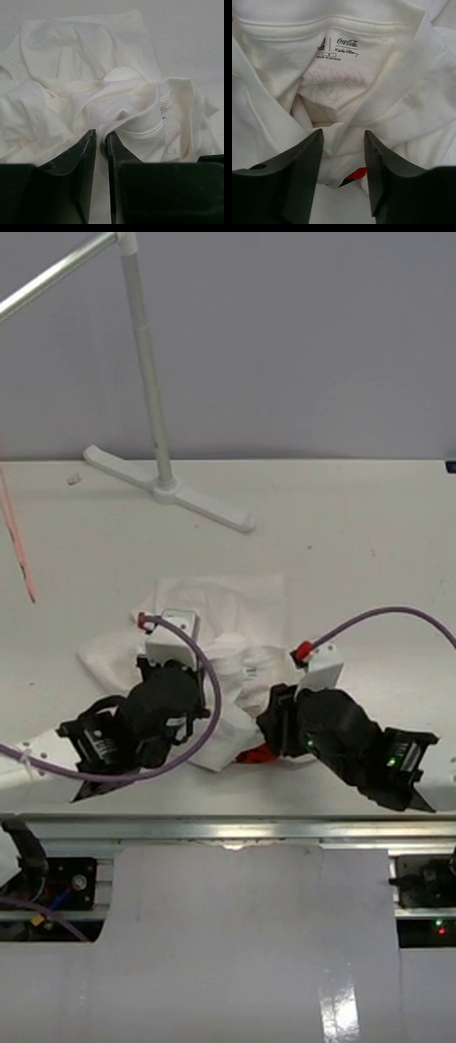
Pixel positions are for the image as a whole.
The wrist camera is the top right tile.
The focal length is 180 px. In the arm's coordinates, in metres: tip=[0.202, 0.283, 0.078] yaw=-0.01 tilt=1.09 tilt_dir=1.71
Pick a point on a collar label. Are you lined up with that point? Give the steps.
Collar label: pixel (340, 46)
Where the gripper would land if lowered straight down: (343, 135)
Offset right in the image ~ 0.003 m
Offset up in the image ~ 0.067 m
Image right, in the arm's axes = (cos(yaw), sin(yaw)) = (cos(-0.01), sin(-0.01)) = (1.000, -0.010)
Image up, in the arm's axes = (-sin(yaw), cos(yaw)) = (0.010, 1.000)
Move = offset right * image right + offset up * image up = 0.003 * (1.000, -0.010) + 0.067 * (0.010, 1.000) = (0.004, 0.067) m
Goal = tip + move = (0.202, 0.283) + (0.004, 0.067) = (0.206, 0.350) m
Length of the move = sqrt(0.004**2 + 0.067**2) = 0.067 m
Lined up (within 0.02 m)? 0.067 >= 0.02, so no
